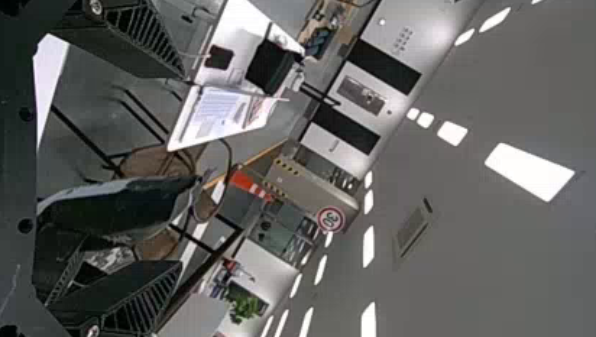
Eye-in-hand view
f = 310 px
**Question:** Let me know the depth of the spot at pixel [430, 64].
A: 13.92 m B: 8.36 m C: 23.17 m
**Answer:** B

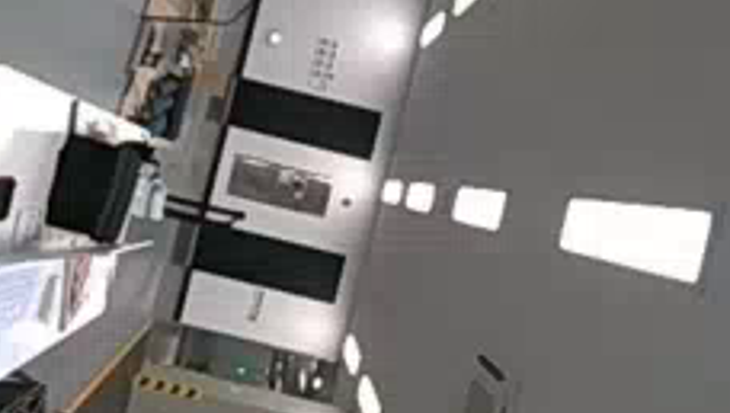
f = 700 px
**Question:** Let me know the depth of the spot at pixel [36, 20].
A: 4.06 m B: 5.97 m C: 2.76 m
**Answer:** C

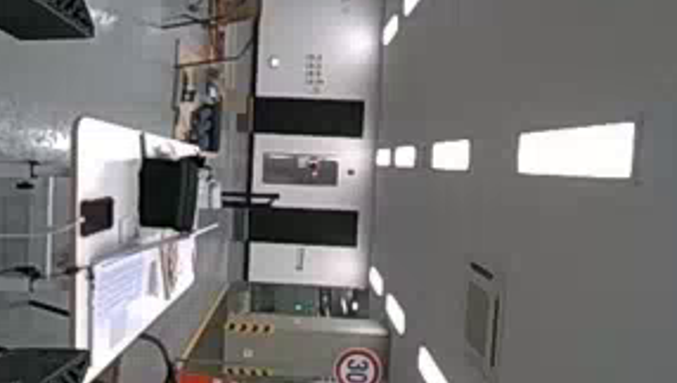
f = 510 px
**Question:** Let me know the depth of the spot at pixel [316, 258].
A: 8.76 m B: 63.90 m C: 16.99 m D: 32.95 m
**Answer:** A

